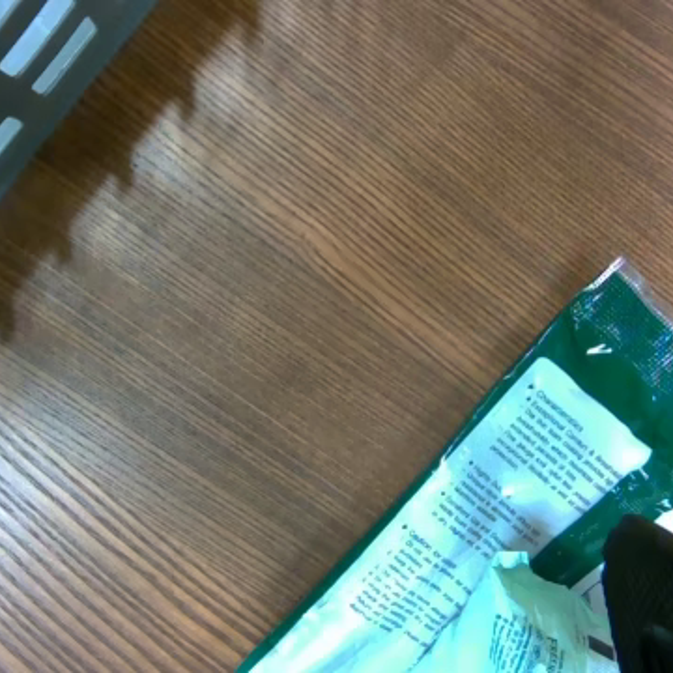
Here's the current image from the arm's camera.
How much approach distance remains between the fingertips and the green packet at pixel (623, 427) in centimeters? Digits only.
11.4
Is the green packet at pixel (623, 427) on the gripper's right or left side?
right
